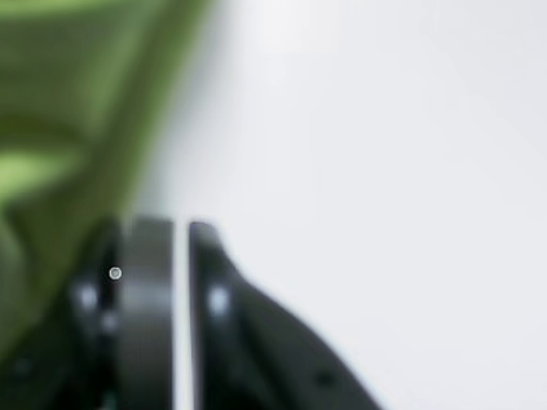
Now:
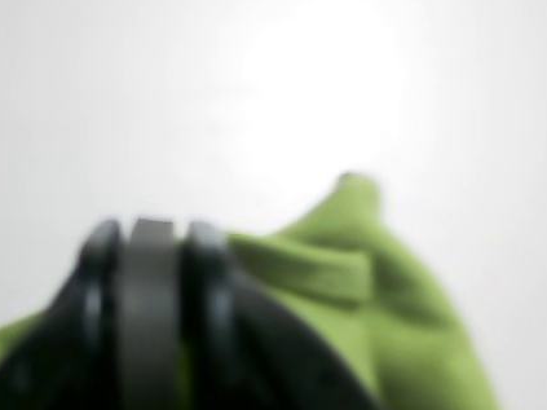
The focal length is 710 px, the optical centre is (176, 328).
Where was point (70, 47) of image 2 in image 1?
out of view
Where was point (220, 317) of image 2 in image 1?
on the gripper
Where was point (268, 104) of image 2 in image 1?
out of view
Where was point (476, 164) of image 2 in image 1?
out of view
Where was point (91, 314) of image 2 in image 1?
on the gripper
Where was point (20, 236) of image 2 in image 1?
out of view
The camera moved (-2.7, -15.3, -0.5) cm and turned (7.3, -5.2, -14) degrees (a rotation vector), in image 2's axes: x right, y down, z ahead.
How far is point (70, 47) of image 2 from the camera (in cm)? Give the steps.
Same point in image 1: out of view, so can't triangulate
Depth ≈ 18.2 cm
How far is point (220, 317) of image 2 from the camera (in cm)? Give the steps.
Same point in image 1: it moves with the camera, so can't triangulate
Depth ≈ 9.5 cm
